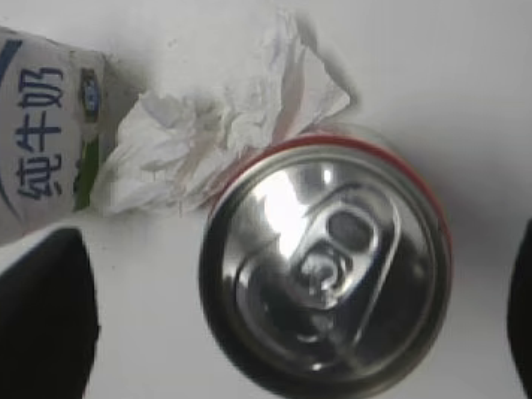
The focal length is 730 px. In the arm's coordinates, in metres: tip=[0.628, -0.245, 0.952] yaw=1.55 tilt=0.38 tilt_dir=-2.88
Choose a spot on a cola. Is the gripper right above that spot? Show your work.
Cola: pixel (328, 268)
Spot straight below the gripper: (319, 243)
Error right in the image ≈ 0.002 m
Error up in the image ≈ -0.005 m
Image right, in the arm's axes = (cos(yaw), sin(yaw)) = (cos(1.55), sin(1.55)) = (0.021, 1.000)
Image up, in the arm's axes = (-sin(yaw), cos(yaw)) = (-1.000, 0.021)
Move = error right * image right + error up * image up = 0.002 * (0.021, 1.000) + (-0.005) * (-1.000, 0.021) = (0.005, 0.002) m
New position = tip + move = (0.628, -0.245) + (0.005, 0.002) = (0.633, -0.243) m
Length of the move = sqrt(0.005^2 + 0.002^2) = 0.005 m
Lined up (within 0.02 m)? 0.005 < 0.02, so yes
